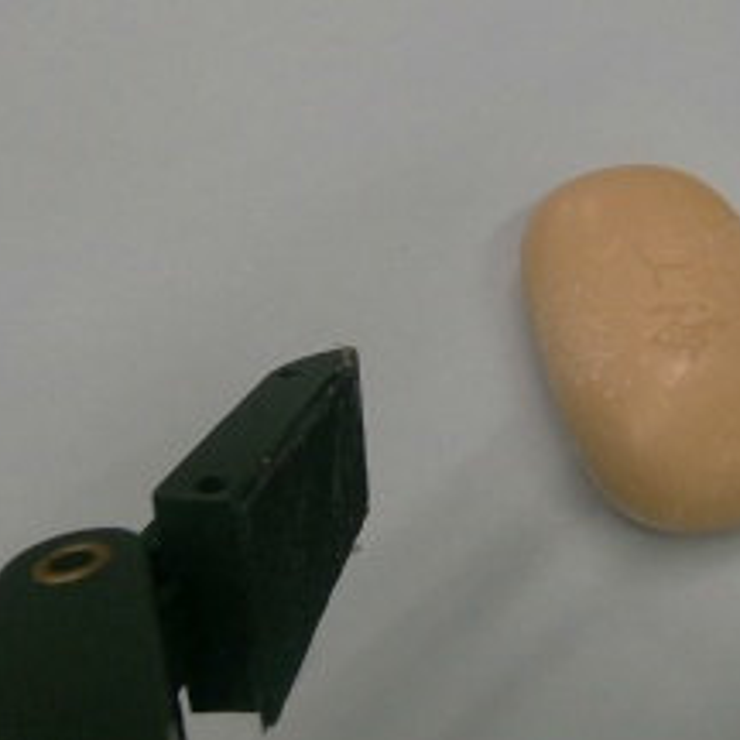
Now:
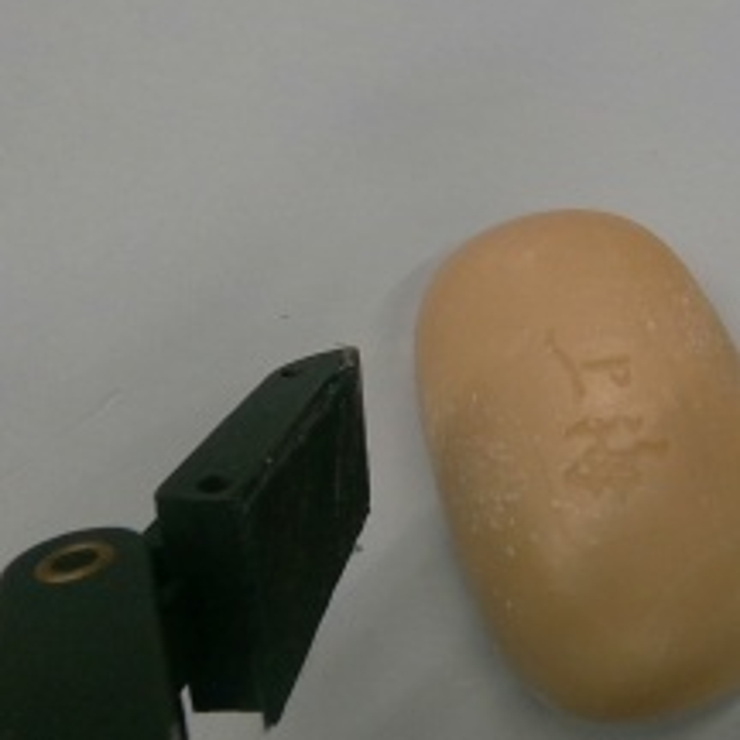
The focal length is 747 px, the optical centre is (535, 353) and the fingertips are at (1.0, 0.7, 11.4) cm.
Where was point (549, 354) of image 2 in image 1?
[634, 257]
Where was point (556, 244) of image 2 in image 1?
[633, 184]
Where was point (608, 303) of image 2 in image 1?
[676, 225]
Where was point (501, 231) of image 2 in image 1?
[585, 179]
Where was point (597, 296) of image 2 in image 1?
[668, 219]
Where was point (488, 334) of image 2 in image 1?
[584, 244]
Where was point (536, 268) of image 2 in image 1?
[619, 200]
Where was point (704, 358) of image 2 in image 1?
out of view
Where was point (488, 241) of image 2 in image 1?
[574, 186]
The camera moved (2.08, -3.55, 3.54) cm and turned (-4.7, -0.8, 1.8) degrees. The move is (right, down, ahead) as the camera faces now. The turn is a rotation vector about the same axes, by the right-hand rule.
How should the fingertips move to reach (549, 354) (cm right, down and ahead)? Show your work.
In image 1: (634, 257)
Lens distortion: small
Without the rotation = (634, 257) rotated by (4.7, 0.8, -1.8) degrees = (642, 190)
Disparity in y = 190 − 354 = -164 px
Pixels from centre = 190 − 353 = -163 px
Depth = (focal length × move down − pixels from centre × move ahead) ÷ disparity = (747 × (-3.55) − (-163) × 3.54) ÷ (-164) = (-2651.85 − (-577.02)) ÷ (-164) = -2074.83 ÷ (-164) = 12.7 cm
Right of the camera = (x − centre x) × depth ÷ focal length = (549 − 535) × 12.7 ÷ 747 = 0.2 cm
Down from the camera = (y − centre y) × depth ÷ focal length = (354 − 353) × 12.7 ÷ 747 = 0.0 cm
Offset = (right, down, depth) − fingertips = (0.2, 0.0, 12.7) − (1.0, 0.7, 11.4) = (-0.8, -0.7, 1.3) cm
Between the fingers? maybe
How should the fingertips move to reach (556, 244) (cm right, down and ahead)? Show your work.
In image 1: (633, 184)
Lens distortion: small
Without the rotation = (633, 184) rotated by (4.7, 0.8, -1.8) degrees = (639, 115)
Disparity in y = 115 − 244 = -129 px
Pixels from centre = 115 − 353 = -238 px
Depth = (focal length × move down − pixels from centre × move ahead) ÷ disparity = (747 × (-3.55) − (-238) × 3.54) ÷ (-129) = (-2651.85 − (-842.52)) ÷ (-129) = -1809.33 ÷ (-129) = 14.0 cm
Right of the camera = (x − centre x) × depth ÷ focal length = (556 − 535) × 14.0 ÷ 747 = 0.4 cm
Down from the camera = (y − centre y) × depth ÷ focal length = (244 − 353) × 14.0 ÷ 747 = -2.0 cm
Offset = (right, down, depth) − fingertips = (0.4, -2.0, 14.0) − (1.0, 0.7, 11.4) = (-0.6, -2.7, 2.6) cm
Between the fingers? no
